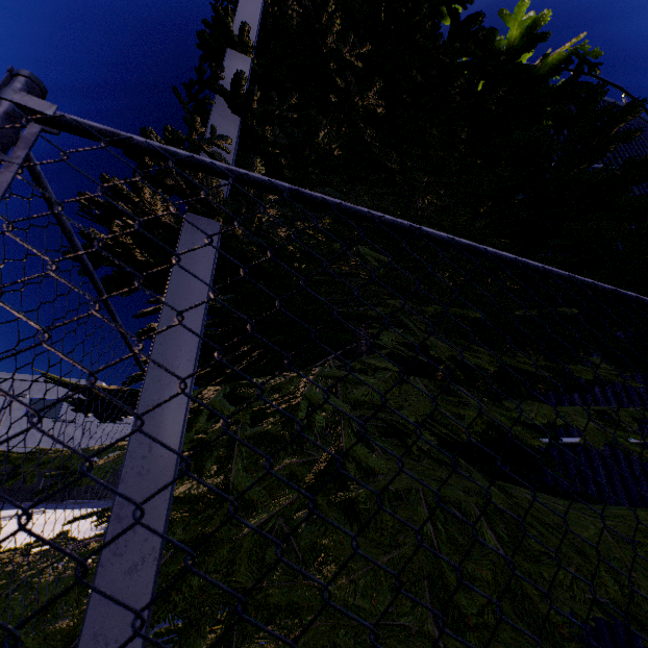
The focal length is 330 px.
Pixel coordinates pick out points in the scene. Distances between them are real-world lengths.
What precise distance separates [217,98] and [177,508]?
2759mm

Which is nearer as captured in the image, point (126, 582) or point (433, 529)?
point (126, 582)

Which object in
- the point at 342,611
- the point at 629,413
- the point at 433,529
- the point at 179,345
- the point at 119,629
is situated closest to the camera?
the point at 342,611

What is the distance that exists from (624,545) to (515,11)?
3522 millimetres

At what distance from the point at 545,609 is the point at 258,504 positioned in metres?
1.57

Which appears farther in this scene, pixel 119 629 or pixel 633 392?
pixel 633 392

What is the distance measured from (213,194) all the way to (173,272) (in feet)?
1.35

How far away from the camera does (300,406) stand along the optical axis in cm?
220

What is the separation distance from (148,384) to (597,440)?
7.91 ft

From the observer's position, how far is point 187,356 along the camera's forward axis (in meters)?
1.40

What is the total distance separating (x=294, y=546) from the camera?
2004 mm

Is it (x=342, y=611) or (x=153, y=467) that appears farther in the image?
(x=153, y=467)

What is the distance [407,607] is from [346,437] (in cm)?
110

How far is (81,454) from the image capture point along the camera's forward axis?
0.54 metres

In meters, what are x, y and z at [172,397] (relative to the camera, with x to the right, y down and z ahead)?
(-0.28, 0.14, 0.62)

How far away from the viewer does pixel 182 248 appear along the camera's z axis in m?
1.60

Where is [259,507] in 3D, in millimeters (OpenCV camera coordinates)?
(-440, 1259, 2291)

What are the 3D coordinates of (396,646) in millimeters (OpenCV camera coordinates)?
(288, 1287, 1333)

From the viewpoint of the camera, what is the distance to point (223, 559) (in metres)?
1.76

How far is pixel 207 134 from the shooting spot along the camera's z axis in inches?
76.8

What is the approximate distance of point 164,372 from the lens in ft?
4.42

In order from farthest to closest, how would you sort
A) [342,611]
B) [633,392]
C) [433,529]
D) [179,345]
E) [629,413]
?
[633,392]
[629,413]
[433,529]
[179,345]
[342,611]

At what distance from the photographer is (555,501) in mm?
2471
